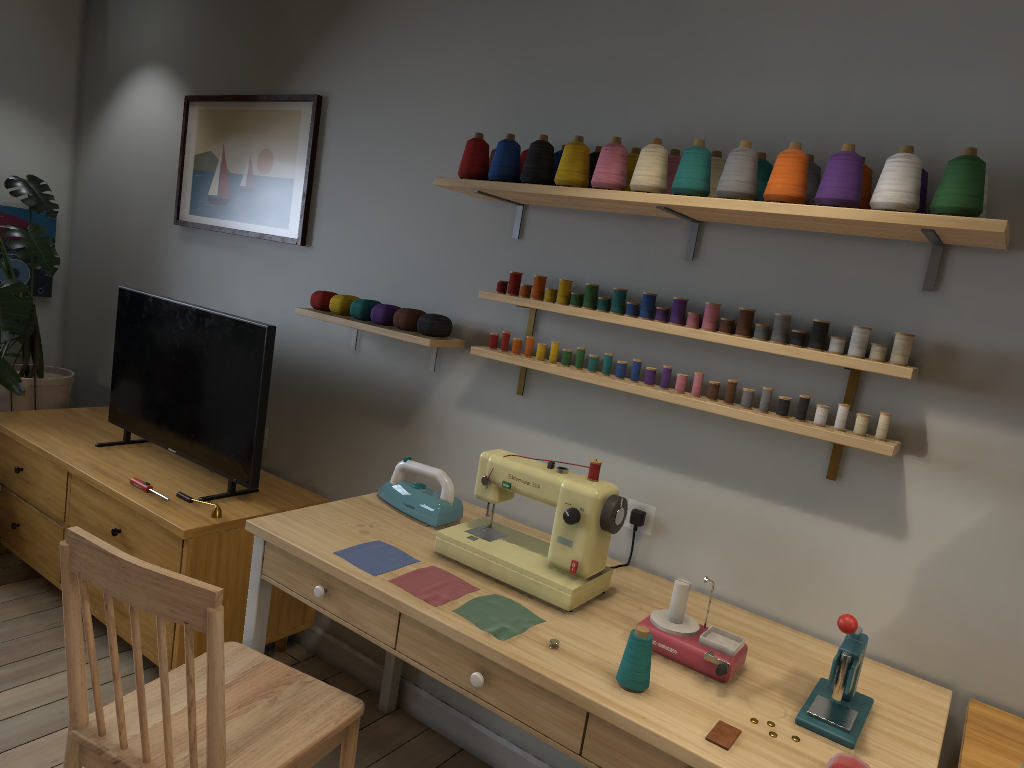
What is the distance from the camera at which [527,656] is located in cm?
138.1

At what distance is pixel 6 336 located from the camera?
2.843 meters

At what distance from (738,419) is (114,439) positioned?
7.899 ft

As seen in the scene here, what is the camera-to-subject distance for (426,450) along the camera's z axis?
233.7 centimetres

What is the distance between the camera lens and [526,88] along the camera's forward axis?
6.822 ft

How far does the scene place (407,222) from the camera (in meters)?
2.352

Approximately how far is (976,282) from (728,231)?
530 mm

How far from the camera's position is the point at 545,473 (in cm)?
167.4

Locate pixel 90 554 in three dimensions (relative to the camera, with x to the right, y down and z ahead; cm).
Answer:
(-74.9, 30.3, 130.4)

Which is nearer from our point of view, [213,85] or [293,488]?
[293,488]

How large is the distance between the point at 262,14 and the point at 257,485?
174.2 cm

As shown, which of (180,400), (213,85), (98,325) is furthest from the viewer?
(98,325)

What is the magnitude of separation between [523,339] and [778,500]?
816mm

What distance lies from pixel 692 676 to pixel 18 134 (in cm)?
367.3

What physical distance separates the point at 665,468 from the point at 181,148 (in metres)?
2.401

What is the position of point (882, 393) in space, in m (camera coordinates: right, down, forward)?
(0.801, 0.021, 1.586)

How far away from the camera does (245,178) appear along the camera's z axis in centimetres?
280.0

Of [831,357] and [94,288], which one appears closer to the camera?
[831,357]

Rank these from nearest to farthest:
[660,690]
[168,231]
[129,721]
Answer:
[660,690] → [129,721] → [168,231]

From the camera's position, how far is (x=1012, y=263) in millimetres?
1447

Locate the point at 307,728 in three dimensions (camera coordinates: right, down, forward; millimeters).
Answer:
(-431, 727, 1547)

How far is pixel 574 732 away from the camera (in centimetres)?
131.9

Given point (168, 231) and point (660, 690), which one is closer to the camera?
point (660, 690)
